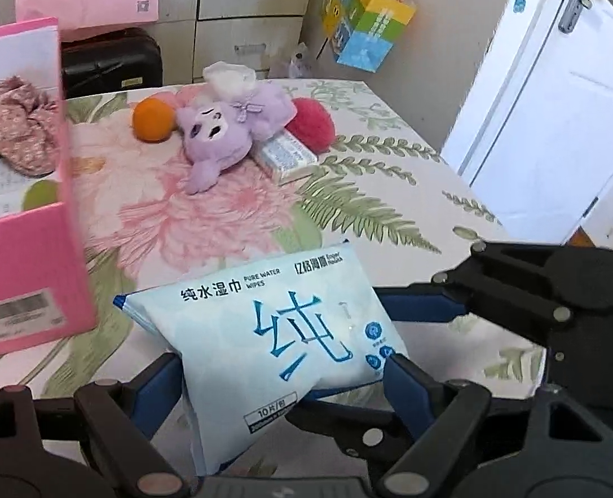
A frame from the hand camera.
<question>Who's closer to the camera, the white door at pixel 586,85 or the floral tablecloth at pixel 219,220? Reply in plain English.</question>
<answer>Measured from the camera, the closer of the white door at pixel 586,85 and the floral tablecloth at pixel 219,220 is the floral tablecloth.</answer>
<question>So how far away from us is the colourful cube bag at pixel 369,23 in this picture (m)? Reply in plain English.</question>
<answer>The range from the camera to the colourful cube bag at pixel 369,23 is 0.786 meters.</answer>
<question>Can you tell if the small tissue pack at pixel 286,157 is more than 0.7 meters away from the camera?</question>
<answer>nope</answer>
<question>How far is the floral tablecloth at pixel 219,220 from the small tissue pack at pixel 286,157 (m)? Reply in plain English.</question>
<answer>Measured in 3D, the distance from the floral tablecloth at pixel 219,220 to the small tissue pack at pixel 286,157 is 0.086 meters.</answer>
